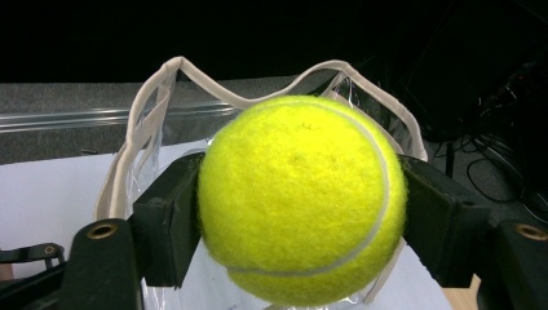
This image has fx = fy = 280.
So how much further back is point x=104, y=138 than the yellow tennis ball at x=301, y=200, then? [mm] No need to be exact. 1051
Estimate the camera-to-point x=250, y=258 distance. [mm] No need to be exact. 74
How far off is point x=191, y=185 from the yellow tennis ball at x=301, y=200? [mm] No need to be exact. 32
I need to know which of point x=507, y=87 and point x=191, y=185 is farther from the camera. point x=507, y=87
